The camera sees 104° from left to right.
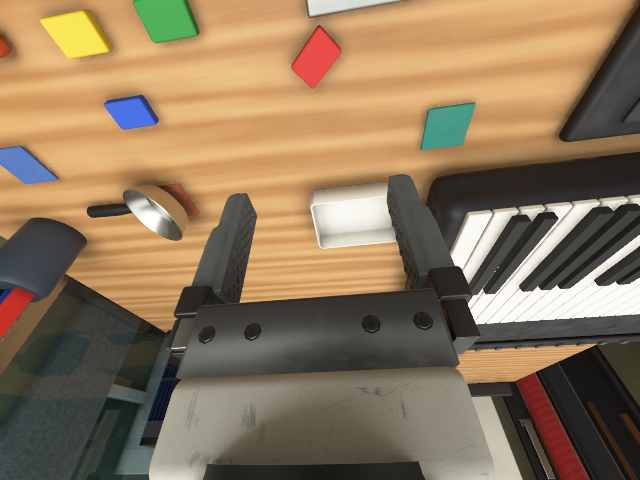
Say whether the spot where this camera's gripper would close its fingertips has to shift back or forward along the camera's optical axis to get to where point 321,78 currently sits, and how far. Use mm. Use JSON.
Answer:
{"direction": "forward", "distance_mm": 164}

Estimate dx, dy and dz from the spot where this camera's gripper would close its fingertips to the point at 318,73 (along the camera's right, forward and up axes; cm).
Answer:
(-0.1, 15.9, 16.8)

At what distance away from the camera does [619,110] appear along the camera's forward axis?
31.7cm

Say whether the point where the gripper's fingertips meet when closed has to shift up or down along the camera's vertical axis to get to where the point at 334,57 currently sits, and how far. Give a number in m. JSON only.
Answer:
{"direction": "up", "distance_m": 0.178}

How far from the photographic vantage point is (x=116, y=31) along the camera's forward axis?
26.7 centimetres

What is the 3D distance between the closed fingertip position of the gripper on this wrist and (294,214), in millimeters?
355

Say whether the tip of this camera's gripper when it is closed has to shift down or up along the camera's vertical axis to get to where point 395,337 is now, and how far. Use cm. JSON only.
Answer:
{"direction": "down", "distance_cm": 4.6}

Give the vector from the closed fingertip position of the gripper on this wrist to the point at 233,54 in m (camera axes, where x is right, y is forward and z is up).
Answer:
(-0.097, 0.156, 0.187)

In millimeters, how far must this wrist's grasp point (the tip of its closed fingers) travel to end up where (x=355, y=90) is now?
253

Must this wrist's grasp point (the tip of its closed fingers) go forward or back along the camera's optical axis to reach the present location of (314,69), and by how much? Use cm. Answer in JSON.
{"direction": "forward", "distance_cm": 15.6}

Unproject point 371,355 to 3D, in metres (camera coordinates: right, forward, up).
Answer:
(0.012, 0.060, -0.028)

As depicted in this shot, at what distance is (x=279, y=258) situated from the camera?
58.9cm

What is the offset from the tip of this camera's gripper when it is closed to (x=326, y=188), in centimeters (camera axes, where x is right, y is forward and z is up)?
(1.2, 29.8, 6.5)

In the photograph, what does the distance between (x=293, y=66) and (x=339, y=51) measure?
0.05 metres

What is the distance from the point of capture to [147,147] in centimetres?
37.0

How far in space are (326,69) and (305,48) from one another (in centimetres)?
3.0

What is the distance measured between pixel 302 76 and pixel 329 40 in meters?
0.04

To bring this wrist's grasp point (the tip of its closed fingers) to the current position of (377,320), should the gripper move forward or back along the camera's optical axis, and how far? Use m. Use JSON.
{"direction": "back", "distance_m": 0.063}

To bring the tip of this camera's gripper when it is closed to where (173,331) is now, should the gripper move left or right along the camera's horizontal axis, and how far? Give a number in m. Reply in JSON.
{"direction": "left", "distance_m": 0.046}

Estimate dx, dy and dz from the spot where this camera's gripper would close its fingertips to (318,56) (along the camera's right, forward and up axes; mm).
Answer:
(-1, 147, 179)
